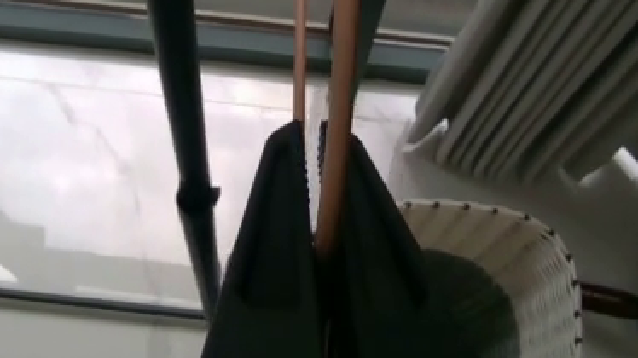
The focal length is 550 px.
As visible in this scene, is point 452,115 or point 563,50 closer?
point 563,50

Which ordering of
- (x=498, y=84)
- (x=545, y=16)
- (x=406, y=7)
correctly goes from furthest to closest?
(x=406, y=7), (x=498, y=84), (x=545, y=16)

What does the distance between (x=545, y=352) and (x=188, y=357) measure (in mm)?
621

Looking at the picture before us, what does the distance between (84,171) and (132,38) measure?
34.6 centimetres

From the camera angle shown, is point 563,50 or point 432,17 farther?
point 432,17

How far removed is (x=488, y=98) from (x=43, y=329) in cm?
96.7

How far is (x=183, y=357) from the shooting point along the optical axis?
3.408 feet

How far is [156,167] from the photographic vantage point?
3.923 feet

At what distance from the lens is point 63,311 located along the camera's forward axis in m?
1.040

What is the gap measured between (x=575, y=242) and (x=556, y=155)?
0.197 metres

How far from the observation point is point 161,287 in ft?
3.577

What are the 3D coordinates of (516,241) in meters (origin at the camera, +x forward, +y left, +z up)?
(0.791, -0.270, -0.086)

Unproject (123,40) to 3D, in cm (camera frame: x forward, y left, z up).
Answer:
(127.5, 47.0, 33.5)

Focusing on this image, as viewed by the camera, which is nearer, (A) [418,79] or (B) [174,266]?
(B) [174,266]

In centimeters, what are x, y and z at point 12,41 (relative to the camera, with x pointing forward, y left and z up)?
(128.0, 75.9, 34.0)

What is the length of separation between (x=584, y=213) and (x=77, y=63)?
1233 mm

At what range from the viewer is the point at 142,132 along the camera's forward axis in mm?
1227

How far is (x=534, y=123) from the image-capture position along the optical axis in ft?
3.708

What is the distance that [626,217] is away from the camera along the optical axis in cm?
130.7

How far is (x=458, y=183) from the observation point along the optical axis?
1282 mm

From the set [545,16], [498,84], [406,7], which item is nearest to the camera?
[545,16]

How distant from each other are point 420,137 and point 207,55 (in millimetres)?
541

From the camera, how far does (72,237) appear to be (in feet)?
3.621
